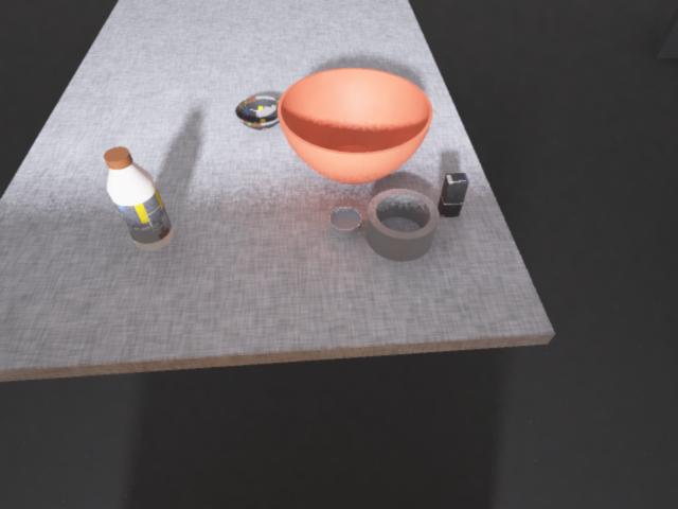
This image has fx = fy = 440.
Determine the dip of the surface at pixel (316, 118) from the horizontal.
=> 56°
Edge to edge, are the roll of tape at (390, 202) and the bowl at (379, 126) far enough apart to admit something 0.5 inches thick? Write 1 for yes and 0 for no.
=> 1
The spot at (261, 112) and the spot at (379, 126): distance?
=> 9.4 inches
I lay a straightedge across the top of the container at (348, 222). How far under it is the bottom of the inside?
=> 0.8 inches
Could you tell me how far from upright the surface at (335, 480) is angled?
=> 90°
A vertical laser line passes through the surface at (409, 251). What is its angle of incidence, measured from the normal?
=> 90°
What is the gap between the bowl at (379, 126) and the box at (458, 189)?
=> 2.2 inches
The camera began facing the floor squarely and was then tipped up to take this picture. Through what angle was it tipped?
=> 40°
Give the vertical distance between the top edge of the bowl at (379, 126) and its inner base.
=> 4.2 inches
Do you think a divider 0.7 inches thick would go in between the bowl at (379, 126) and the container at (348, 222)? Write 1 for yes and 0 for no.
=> 1
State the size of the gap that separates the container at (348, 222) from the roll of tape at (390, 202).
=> 0.3 inches
